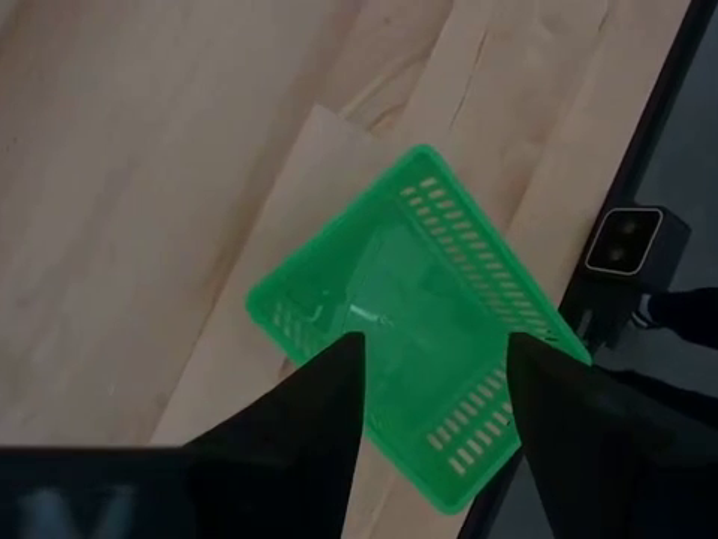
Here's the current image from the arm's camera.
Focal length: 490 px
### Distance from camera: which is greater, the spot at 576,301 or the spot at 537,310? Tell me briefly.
That's the spot at 576,301.

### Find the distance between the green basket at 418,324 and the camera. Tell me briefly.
Roughly 11.4 inches.

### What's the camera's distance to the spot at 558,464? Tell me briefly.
It's 3.1 inches away.

